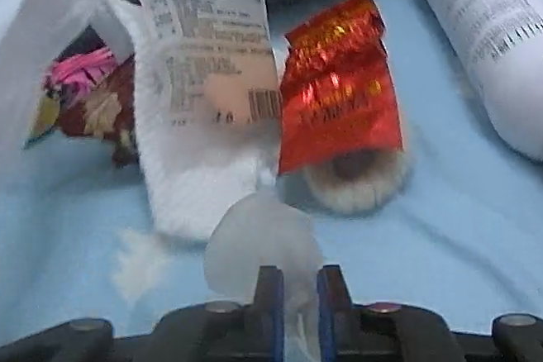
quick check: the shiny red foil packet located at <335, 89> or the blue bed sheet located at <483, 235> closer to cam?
blue bed sheet
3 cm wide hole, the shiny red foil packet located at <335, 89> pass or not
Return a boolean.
False
